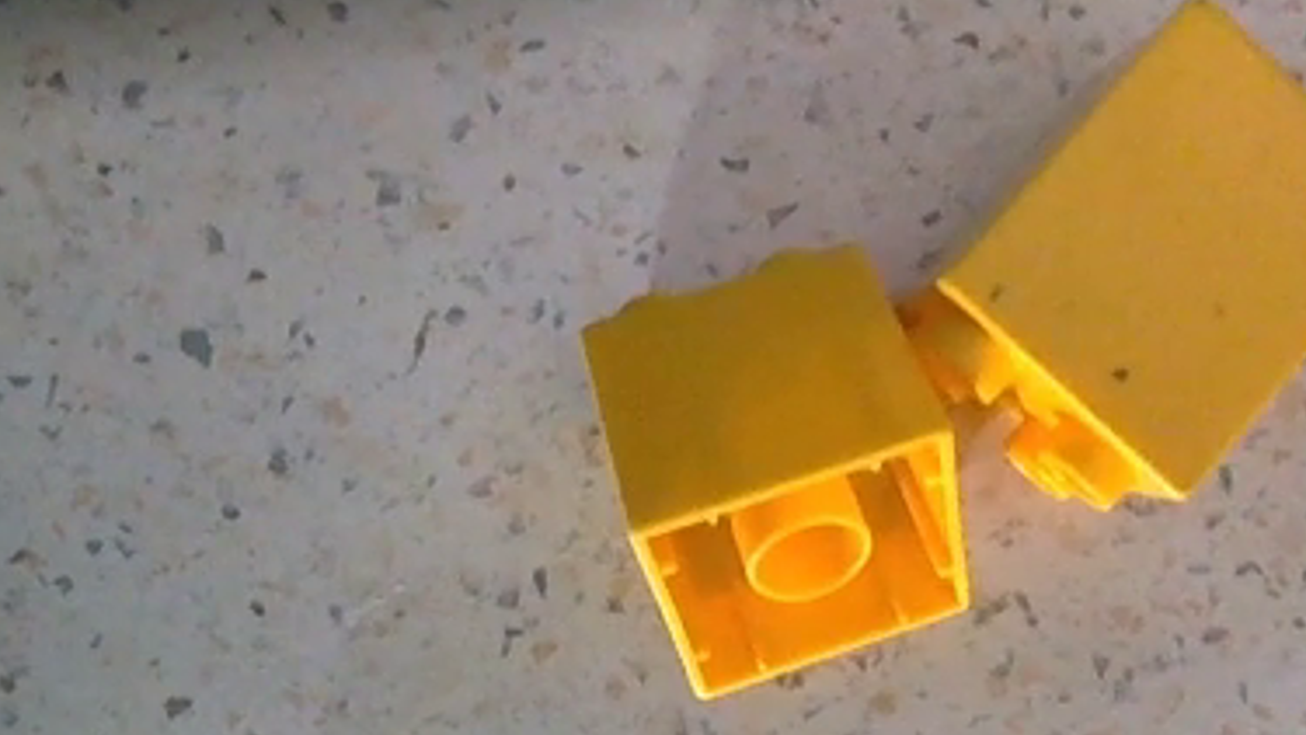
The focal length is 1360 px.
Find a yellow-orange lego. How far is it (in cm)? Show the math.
Position in the image: (1213, 221)
Endpoints: (1041, 166), (1280, 385)
Apparent span = sqrt((1280 - 1041)**2 + (385 - 166)**2) = 324 px
True span ~ 3.1 cm
Depth = focal length * true span / apparent span = 1360 * 3.1 / 324 = 13.0 cm
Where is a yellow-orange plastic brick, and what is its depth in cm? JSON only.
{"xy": [778, 433], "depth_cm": 13.0}
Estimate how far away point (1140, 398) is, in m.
0.129
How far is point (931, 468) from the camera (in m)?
0.134
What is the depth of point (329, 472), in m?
0.151
